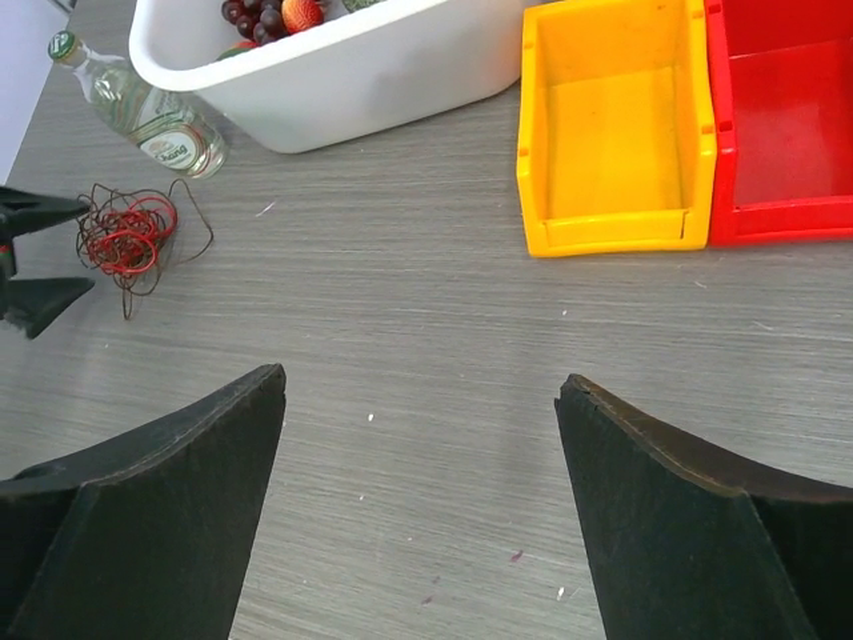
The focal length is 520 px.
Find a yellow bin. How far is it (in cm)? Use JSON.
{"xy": [617, 143], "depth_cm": 41.0}
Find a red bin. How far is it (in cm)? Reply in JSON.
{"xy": [780, 54], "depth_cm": 38.8}
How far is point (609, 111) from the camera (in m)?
0.420
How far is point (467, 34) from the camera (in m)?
0.376
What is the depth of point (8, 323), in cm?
47.3
